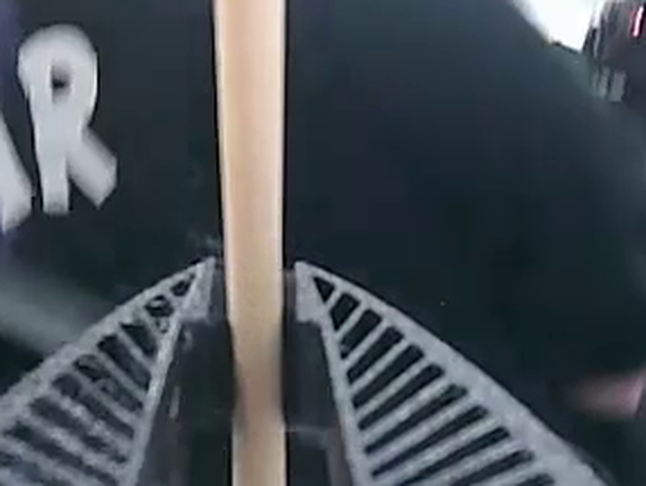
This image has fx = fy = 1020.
How far away does point (132, 46) sit from the point where this was shot (cm)? Answer in a sentence. -> The distance between the lens and point (132, 46) is 48.1 centimeters.
Does point (98, 59) lie beyond 80 centimeters of the camera? True or false? -> false
What's the straight distance from point (495, 150) over to point (50, 5) (cm)? Answer in a sentence. -> As the crow flies, point (495, 150) to point (50, 5) is 22.9 centimeters.
Does point (50, 5) sit beyond the 90 centimeters mark from the camera? True or false? -> false
closer to camera: point (14, 195) or point (35, 294)? Answer in a sentence. -> Checking point (14, 195) against point (35, 294), the one with less depth is point (35, 294).
